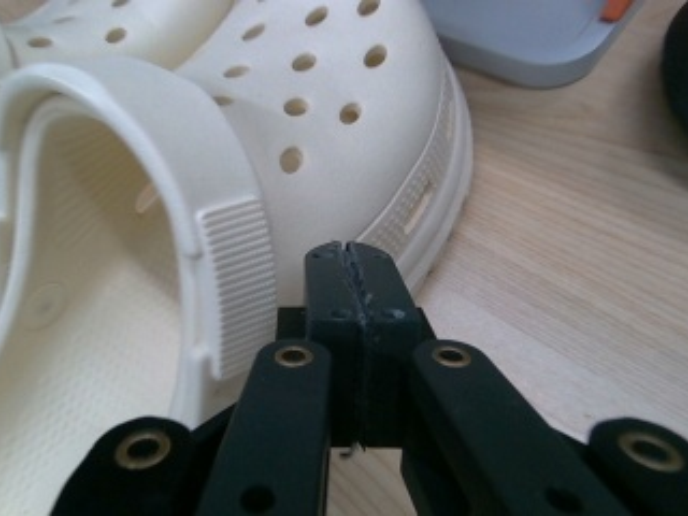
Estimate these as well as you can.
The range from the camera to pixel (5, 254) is 136 mm.
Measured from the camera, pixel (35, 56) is 153 mm away.
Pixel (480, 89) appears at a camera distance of 208 mm.
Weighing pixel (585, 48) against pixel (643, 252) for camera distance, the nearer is pixel (643, 252).
